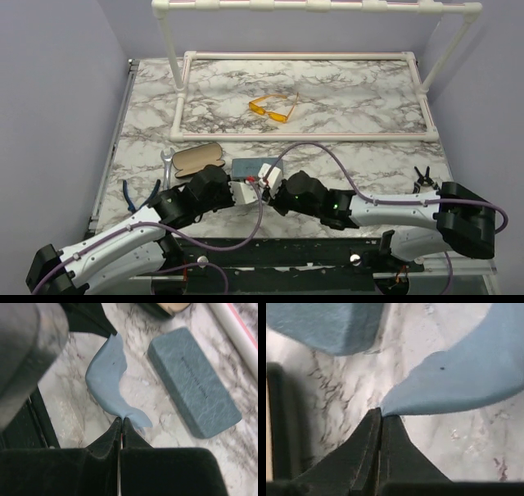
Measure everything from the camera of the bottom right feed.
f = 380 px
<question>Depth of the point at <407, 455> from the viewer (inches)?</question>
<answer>roughly 3.9 in</answer>
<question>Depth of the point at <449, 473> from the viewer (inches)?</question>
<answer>roughly 9.3 in</answer>
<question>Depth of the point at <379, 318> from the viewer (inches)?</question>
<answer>roughly 9.2 in</answer>
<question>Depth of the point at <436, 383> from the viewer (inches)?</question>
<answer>roughly 5.5 in</answer>
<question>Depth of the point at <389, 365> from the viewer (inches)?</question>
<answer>roughly 9.4 in</answer>
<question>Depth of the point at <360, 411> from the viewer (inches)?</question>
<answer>roughly 10.1 in</answer>
